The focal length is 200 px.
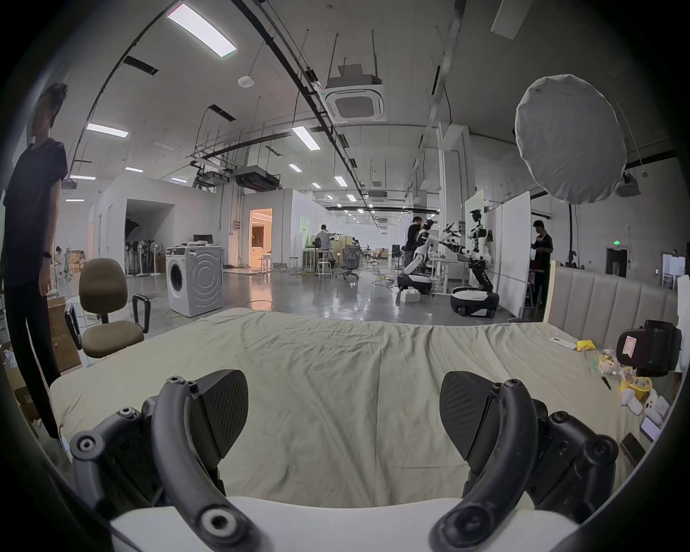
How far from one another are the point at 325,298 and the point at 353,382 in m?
3.153

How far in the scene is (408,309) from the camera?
3.002 metres

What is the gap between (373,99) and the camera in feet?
7.909

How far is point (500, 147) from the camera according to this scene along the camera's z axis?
4930 mm

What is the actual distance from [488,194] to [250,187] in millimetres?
8766

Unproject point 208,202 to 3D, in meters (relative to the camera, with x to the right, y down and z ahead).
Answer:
(-5.175, -2.827, 6.292)

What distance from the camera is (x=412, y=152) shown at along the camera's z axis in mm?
6300

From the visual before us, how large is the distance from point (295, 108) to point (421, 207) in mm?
5397

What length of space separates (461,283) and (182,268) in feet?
18.069

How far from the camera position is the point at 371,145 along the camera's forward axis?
6407 mm

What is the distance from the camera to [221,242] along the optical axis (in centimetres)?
673.7

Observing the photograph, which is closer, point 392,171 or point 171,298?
point 171,298

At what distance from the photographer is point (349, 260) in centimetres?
535.3

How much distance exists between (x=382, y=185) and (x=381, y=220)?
70.67 inches

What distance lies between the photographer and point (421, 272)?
4.476 metres

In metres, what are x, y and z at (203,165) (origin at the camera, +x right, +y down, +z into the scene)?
(-4.912, -3.857, 5.280)

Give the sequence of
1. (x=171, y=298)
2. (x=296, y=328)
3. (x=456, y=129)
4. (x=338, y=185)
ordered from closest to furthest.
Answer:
(x=296, y=328) → (x=171, y=298) → (x=456, y=129) → (x=338, y=185)

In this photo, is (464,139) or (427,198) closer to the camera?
(464,139)

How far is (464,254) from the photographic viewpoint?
8.022 ft

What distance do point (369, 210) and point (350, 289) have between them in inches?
162.87

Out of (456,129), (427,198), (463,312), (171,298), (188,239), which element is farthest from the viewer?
(427,198)

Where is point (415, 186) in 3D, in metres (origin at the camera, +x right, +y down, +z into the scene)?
(2.673, -3.450, 7.026)
